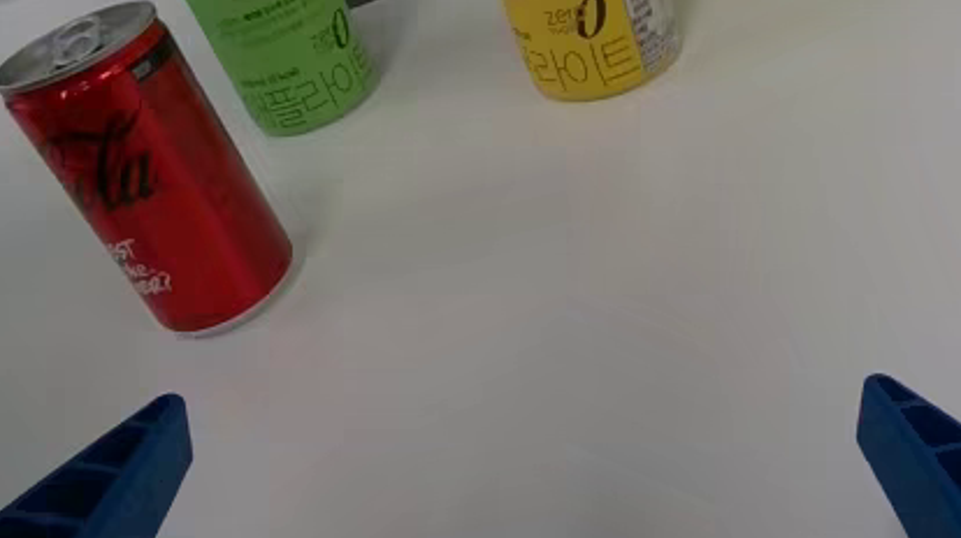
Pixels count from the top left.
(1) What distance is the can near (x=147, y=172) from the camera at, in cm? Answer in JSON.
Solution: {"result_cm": 27.9}
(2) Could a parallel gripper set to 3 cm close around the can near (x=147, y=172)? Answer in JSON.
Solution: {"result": false}
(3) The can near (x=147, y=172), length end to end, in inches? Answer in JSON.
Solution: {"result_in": 4.4}
